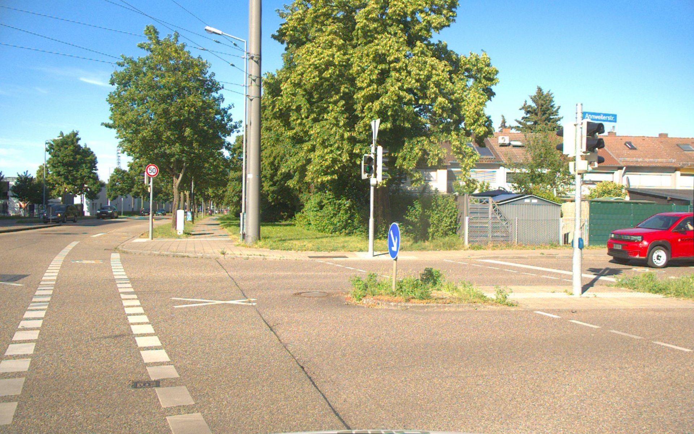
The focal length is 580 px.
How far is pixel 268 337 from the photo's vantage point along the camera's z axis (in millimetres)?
7074

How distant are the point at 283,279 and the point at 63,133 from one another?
6520cm

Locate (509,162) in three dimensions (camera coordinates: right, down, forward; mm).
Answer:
(10400, -3225, 38752)

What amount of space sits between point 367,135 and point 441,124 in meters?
2.86

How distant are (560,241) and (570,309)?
546 inches

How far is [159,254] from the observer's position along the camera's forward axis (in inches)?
763

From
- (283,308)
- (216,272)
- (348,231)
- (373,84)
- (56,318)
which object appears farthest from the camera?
(348,231)

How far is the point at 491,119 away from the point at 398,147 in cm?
515

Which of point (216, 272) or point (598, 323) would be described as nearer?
point (598, 323)

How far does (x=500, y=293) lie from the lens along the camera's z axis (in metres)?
9.87

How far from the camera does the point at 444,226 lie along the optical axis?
22.2m

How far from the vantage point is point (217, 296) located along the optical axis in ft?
33.1

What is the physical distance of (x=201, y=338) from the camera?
6.92m

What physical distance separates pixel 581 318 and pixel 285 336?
14.7 ft

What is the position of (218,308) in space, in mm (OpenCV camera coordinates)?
(-2065, 1395, 8963)

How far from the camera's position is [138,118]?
1483 inches

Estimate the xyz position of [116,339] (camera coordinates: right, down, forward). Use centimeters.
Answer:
(-275, 140, 680)

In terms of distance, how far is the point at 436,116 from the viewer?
21.9 m

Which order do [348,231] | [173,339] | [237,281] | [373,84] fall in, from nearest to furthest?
[173,339], [237,281], [373,84], [348,231]

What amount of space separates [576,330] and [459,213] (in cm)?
1485

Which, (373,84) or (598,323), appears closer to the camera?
(598,323)

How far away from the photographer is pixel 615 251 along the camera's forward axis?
1775 cm

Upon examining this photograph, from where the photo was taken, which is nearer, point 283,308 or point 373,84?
point 283,308
